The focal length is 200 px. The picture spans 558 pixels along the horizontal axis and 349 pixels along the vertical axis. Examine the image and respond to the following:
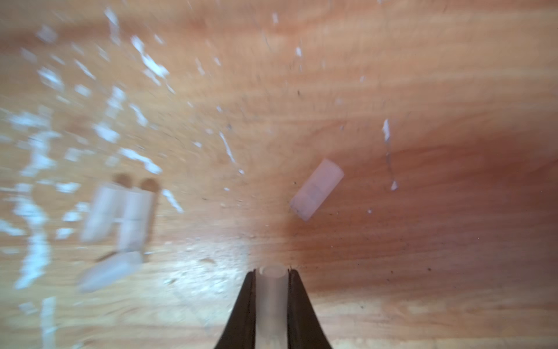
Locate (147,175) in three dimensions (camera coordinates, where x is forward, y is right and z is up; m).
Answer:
(0.136, -0.087, -0.004)

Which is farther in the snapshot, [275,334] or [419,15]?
[419,15]

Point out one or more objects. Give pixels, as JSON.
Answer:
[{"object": "gripped clear plastic cap", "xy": [270, 302]}]

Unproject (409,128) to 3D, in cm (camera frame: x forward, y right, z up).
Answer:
(12.4, 8.7, 2.4)

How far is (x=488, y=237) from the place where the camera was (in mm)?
119

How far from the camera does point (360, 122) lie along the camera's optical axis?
12.6 cm

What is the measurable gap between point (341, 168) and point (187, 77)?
4.73 inches

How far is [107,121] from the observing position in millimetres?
140

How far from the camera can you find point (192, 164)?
134mm

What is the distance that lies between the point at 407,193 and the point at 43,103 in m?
0.262

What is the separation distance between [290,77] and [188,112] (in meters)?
0.073

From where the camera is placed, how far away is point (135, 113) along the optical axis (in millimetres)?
138

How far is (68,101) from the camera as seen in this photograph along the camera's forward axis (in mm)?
143

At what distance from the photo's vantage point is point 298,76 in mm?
130

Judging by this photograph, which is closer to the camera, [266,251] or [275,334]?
[275,334]

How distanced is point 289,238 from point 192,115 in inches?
4.03

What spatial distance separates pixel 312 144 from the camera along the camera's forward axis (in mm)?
128
